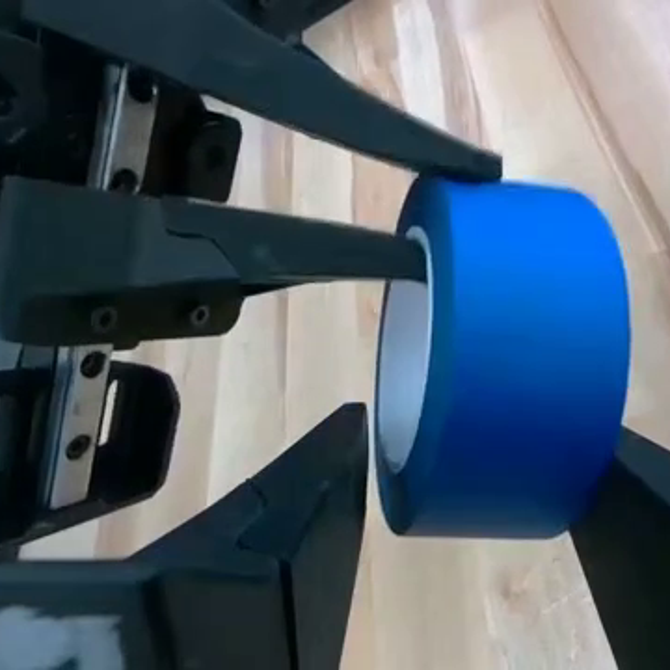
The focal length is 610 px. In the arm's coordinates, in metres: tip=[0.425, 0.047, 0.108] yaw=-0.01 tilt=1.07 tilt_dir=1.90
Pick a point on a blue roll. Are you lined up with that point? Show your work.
Blue roll: at (503, 352)
Spot straight below the gripper: (474, 434)
Error right in the image ≈ 0.019 m
Error up in the image ≈ -0.006 m (measured in the arm's xy plane; from this camera angle, the point appears above the landing spot)
Image right, in the arm's axes = (cos(yaw), sin(yaw)) = (cos(-0.01), sin(-0.01)) = (1.000, -0.010)
Image up, in the arm's axes = (-sin(yaw), cos(yaw)) = (0.010, 1.000)
Move = error right × image right + error up × image up = 0.019 × (1.000, -0.010) + (-0.006) × (0.010, 1.000) = (0.019, -0.006) m
Target = tip + move = (0.425, 0.047) + (0.019, -0.006) = (0.444, 0.041) m
Length of the move = √(0.019² + (-0.006)²) = 0.01992 m
Lined up (within 0.02 m)? 0.01992 < 0.02, so yes
